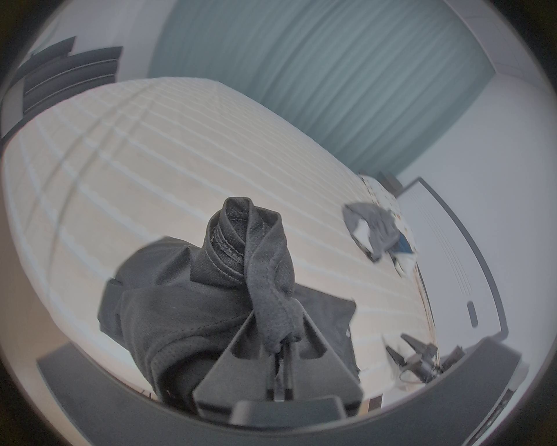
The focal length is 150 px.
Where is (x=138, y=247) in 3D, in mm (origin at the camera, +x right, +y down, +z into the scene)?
(-190, 33, 160)

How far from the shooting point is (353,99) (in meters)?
1.057

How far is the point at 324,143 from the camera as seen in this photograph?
1410 millimetres

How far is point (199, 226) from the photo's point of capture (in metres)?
0.231

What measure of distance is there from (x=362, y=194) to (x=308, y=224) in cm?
74.5

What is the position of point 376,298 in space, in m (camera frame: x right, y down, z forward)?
(0.300, 0.231, 0.381)

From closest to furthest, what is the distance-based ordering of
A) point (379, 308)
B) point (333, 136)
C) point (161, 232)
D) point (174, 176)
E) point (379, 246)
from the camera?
point (161, 232)
point (174, 176)
point (379, 308)
point (379, 246)
point (333, 136)

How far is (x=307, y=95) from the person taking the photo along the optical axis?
1131 mm

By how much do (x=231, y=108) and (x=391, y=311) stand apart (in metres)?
1.085

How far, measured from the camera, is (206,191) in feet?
0.904

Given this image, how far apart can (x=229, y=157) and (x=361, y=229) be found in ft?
1.565

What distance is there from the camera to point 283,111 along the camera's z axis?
4.184 ft

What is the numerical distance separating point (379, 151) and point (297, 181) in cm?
146.7

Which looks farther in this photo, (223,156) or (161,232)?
(223,156)

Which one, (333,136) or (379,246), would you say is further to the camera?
(333,136)

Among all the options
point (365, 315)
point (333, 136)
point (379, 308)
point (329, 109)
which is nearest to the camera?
point (365, 315)

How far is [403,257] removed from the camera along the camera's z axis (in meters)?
0.564

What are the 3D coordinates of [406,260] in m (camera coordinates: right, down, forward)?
(0.592, 0.171, 0.554)

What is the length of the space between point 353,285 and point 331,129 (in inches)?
58.37

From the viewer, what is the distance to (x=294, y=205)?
40.9cm

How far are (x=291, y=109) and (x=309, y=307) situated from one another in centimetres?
161.0

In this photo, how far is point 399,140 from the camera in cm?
118.3

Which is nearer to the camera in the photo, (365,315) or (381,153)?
(365,315)
